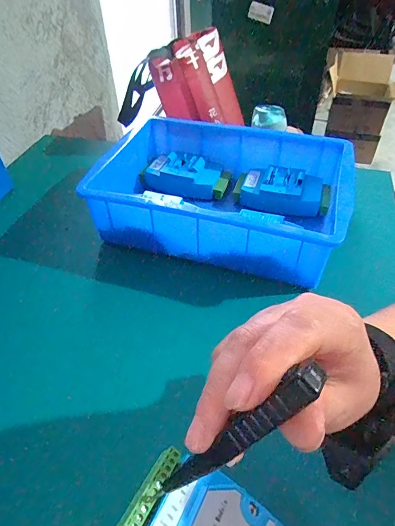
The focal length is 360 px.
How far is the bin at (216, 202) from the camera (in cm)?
45.3
